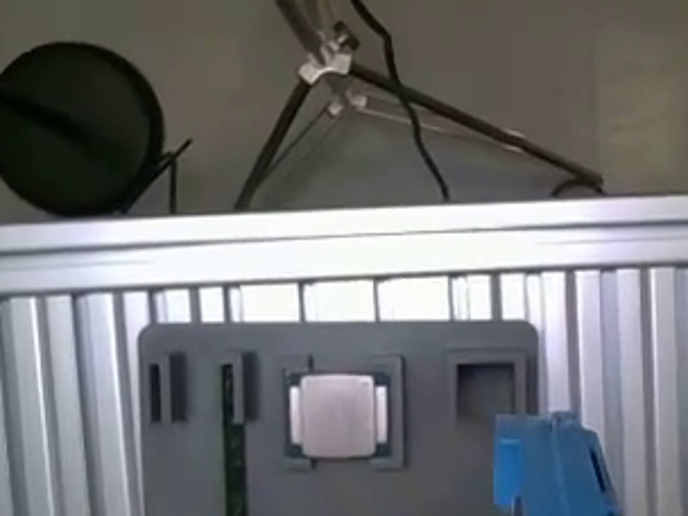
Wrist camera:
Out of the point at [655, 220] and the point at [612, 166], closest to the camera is the point at [655, 220].
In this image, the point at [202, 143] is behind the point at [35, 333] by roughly eighty-one centimetres.
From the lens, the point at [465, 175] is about one hundred twenty-five centimetres away.
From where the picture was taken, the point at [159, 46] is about one hundred thirty-three centimetres away.
